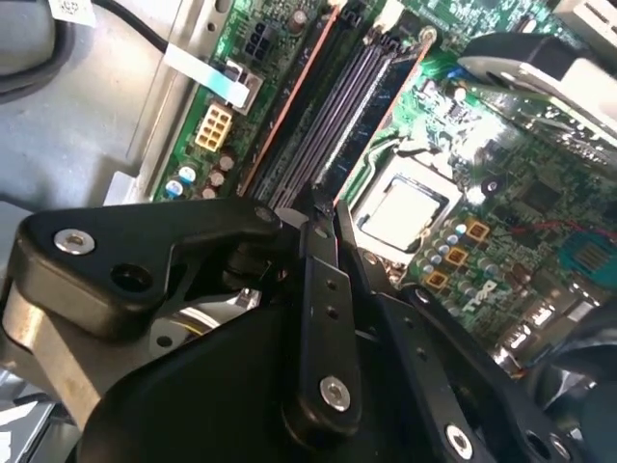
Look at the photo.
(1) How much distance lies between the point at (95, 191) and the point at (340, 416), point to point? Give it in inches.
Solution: 7.6 inches
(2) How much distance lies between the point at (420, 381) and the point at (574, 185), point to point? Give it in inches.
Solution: 7.7 inches
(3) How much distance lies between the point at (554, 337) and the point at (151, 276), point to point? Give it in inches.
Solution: 9.0 inches
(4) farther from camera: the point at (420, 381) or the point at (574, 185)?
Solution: the point at (574, 185)
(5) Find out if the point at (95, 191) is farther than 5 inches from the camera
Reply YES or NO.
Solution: YES
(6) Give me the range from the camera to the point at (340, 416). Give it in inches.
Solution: 2.4 inches
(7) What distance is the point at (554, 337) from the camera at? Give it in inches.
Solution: 8.5 inches
